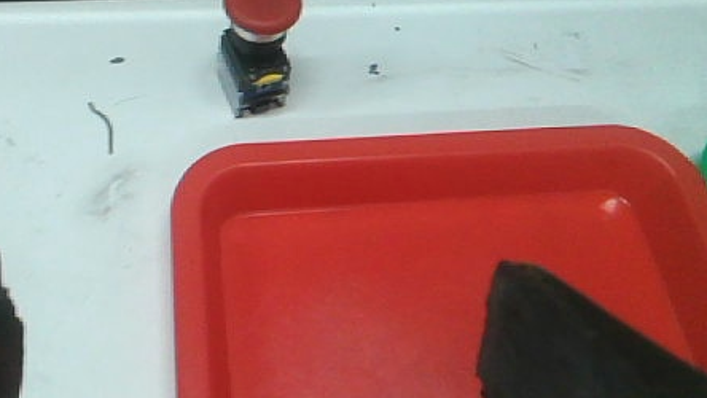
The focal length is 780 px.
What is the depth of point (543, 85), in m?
0.452
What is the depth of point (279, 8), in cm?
36.8
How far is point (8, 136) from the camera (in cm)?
40.4
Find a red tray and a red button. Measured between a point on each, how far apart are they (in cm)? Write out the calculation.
Red tray: pixel (336, 260), depth ≈ 37.7 cm
Red button: pixel (263, 0), depth ≈ 37.0 cm
Difference across the image ≈ 12.9 cm
Depth difference = 37.7 − 37.0 = 0.7 cm
Distance = √(difference across the image² + depth difference²) = √(12.9² + 0.7²) = 12.9 cm
